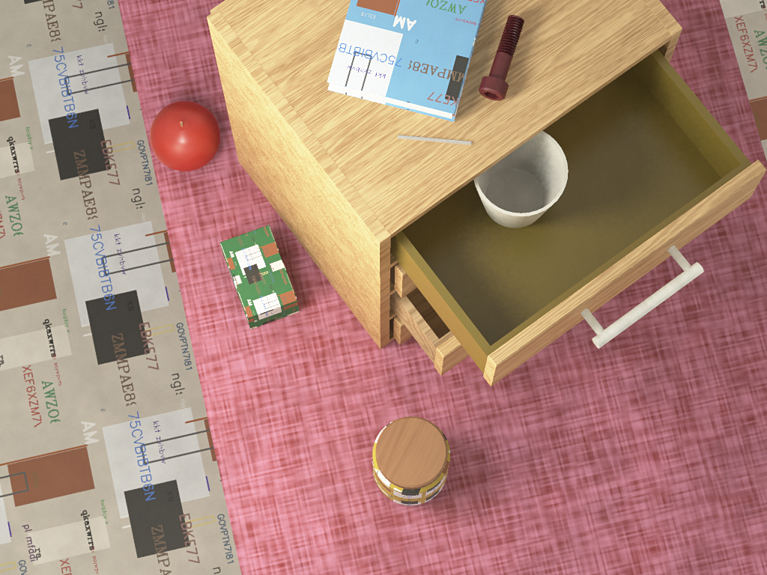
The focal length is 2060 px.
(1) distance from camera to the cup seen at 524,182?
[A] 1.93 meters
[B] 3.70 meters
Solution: A
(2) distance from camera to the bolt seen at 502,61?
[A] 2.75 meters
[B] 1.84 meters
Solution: B
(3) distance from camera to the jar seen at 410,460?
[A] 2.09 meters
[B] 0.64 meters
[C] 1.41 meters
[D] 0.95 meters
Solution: A
